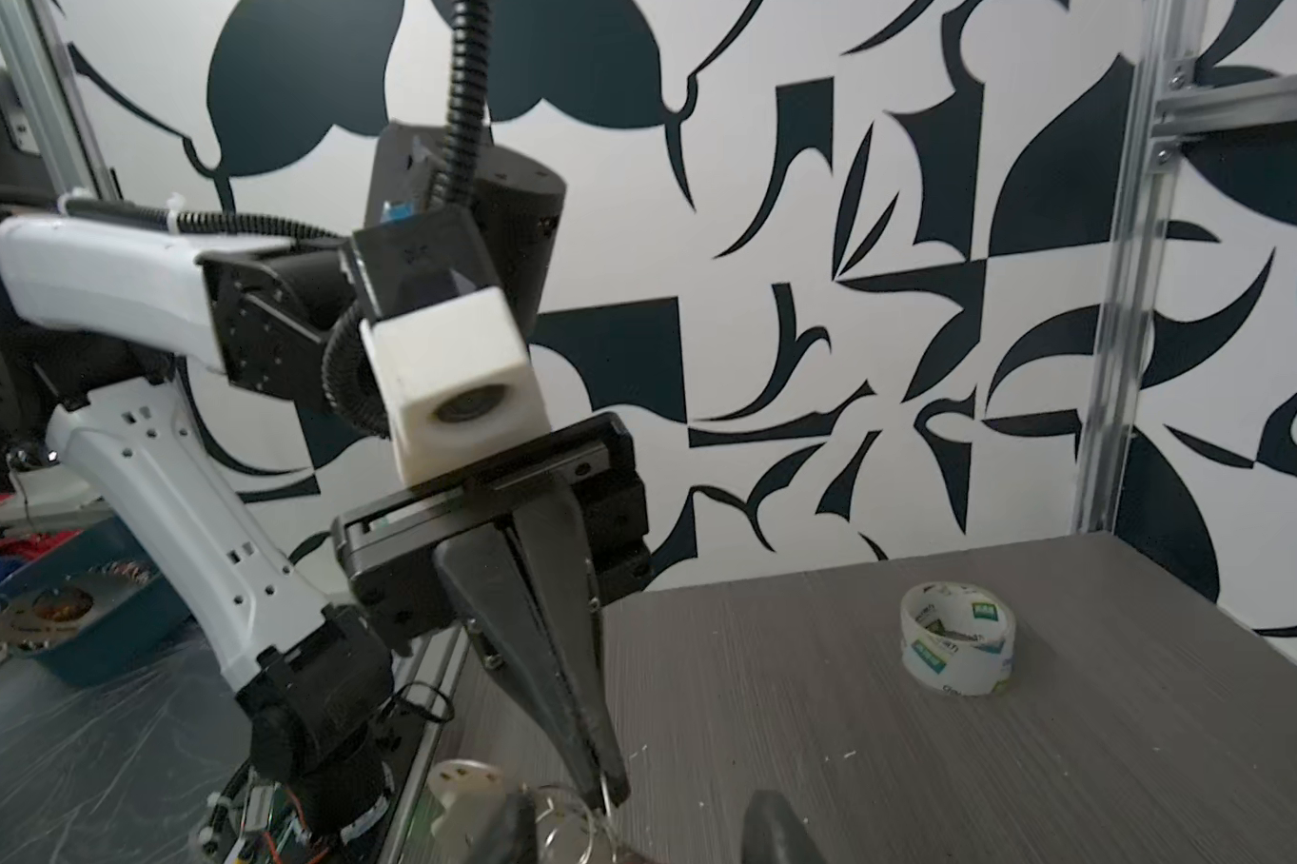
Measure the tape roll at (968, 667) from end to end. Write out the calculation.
Real span ≈ 9.8 cm
Edge pixels: (952, 693), (960, 583)
Apparent span = √((960 − 952)² + (693 − 583)²) = 110 px
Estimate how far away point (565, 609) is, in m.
0.18
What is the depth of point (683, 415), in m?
0.73
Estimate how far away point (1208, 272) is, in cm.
59.6
